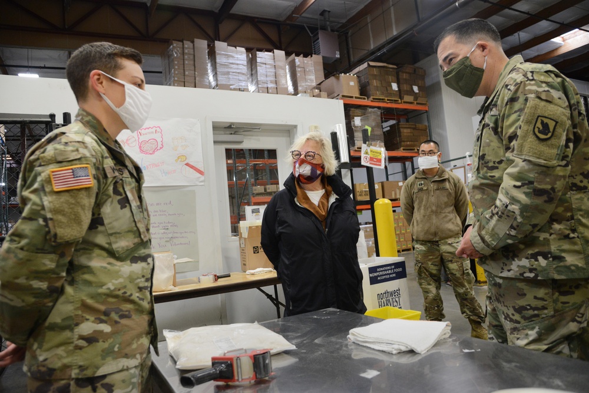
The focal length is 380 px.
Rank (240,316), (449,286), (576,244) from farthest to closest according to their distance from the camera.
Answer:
(449,286), (240,316), (576,244)

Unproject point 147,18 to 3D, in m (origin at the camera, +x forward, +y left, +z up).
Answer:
(7.34, 2.80, 3.39)

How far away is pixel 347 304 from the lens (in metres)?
2.17

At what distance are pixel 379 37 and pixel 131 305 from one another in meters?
7.99

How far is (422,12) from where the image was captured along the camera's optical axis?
6.94 m

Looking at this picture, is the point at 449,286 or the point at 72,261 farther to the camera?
the point at 449,286

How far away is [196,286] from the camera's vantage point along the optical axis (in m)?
3.08

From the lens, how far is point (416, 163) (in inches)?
392

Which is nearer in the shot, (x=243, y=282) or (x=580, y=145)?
(x=580, y=145)

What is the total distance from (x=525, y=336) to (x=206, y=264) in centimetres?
309

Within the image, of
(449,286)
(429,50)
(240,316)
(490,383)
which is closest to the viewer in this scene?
(490,383)

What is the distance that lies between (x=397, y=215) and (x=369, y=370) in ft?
24.4

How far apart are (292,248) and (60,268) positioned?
1357 millimetres

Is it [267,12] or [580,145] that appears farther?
[267,12]

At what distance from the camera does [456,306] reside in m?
4.66

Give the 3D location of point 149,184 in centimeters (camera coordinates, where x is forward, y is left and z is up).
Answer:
(369, 139, 11)

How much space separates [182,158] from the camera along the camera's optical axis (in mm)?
3871

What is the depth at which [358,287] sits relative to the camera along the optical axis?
2.27 metres

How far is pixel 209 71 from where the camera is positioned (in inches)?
188

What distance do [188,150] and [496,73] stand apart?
298 cm

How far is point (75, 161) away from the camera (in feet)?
3.33

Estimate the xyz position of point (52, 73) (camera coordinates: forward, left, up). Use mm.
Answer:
(8172, 5138, 2616)

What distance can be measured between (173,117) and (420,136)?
6052 millimetres
